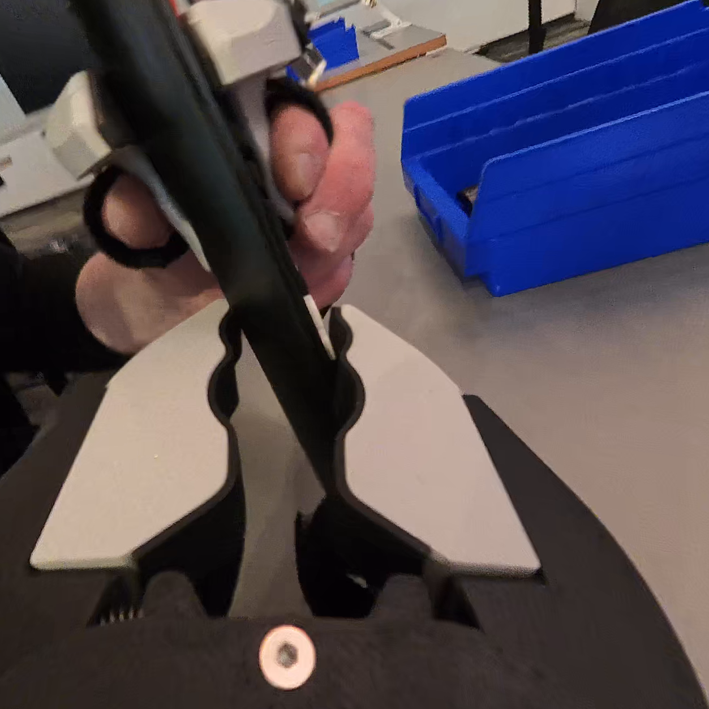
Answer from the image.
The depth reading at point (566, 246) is 316 mm.
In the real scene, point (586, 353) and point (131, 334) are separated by 273 mm, point to point.
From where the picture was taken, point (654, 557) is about 195 mm away.
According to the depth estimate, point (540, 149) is 261 mm from the camera.
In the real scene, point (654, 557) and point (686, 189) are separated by 218 mm, point to point.
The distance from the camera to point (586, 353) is 282 mm.
